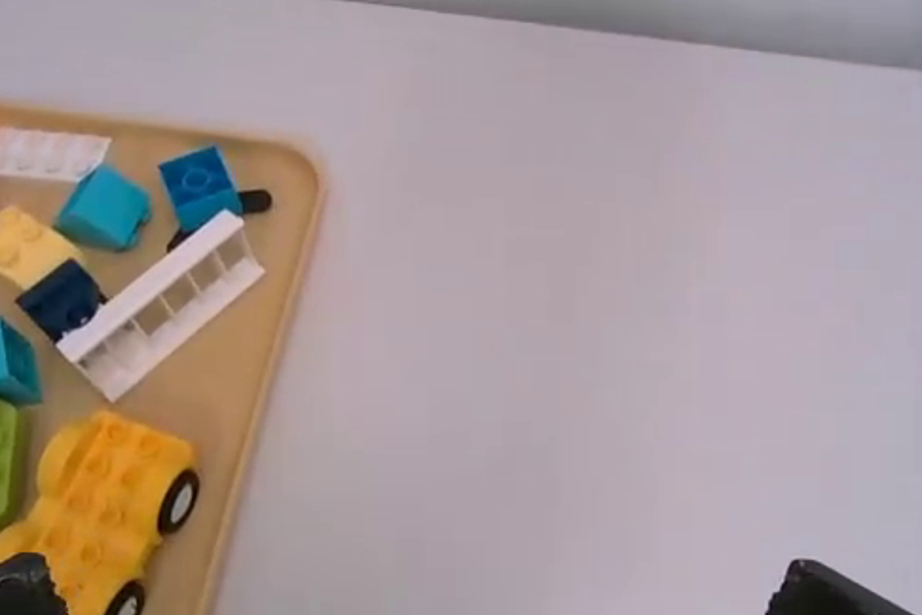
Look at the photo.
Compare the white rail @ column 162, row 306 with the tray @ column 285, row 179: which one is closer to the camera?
The white rail
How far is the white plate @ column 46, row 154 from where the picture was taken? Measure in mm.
~401 millimetres
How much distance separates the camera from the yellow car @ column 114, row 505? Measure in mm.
~302 millimetres
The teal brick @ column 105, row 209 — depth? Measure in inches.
~14.4 inches
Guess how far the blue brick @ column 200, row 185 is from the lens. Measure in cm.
~37.7 centimetres
